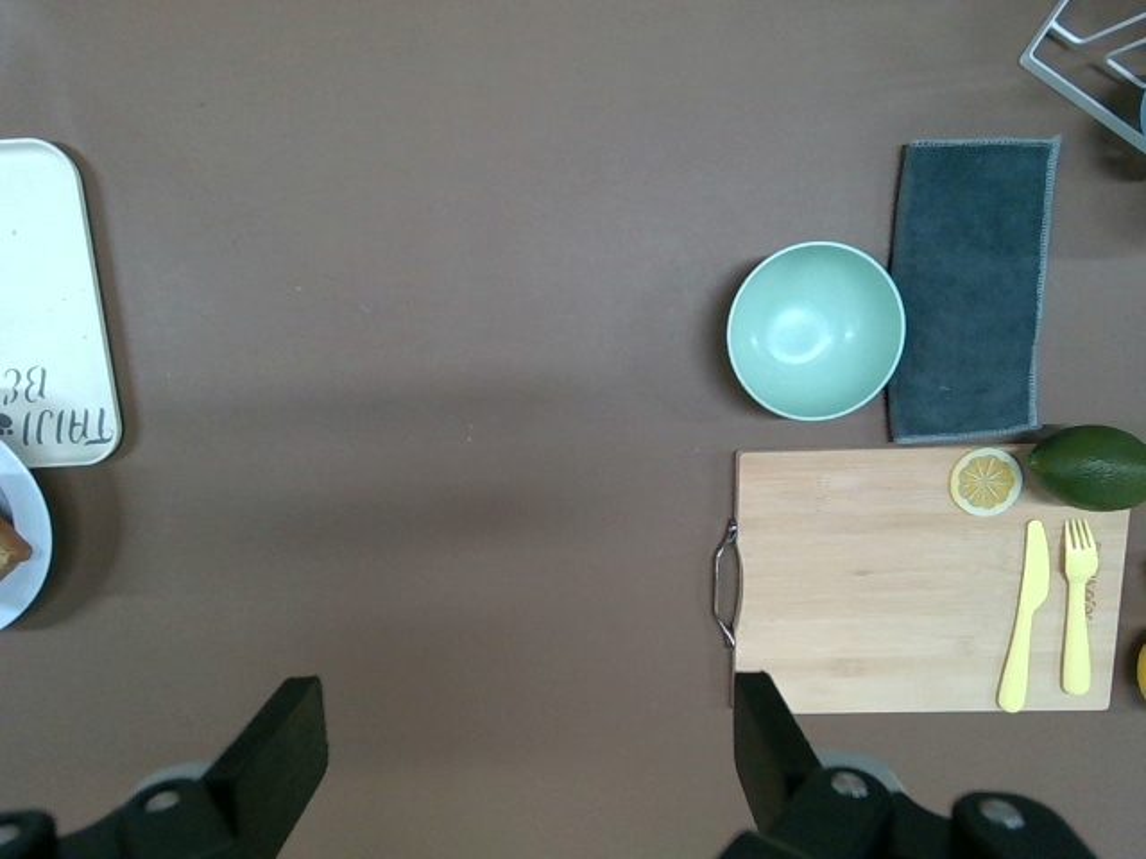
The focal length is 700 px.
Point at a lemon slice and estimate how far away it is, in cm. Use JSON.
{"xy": [985, 484], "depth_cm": 57.1}
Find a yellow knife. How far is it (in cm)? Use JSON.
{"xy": [1035, 568], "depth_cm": 58.3}
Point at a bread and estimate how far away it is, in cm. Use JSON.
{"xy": [13, 546], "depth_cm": 58.3}
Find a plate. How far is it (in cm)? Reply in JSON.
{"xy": [22, 500], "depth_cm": 57.4}
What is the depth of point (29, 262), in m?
0.568
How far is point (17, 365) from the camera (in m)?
0.583
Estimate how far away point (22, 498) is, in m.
0.574
